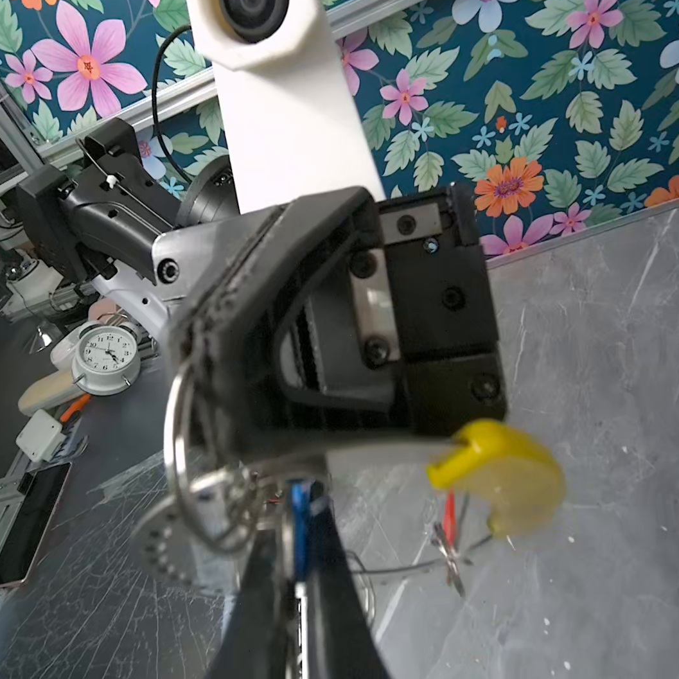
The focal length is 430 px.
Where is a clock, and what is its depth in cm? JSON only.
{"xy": [104, 356], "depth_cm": 76.7}
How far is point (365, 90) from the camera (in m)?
0.61
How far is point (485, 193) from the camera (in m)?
0.70
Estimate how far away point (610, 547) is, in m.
0.38
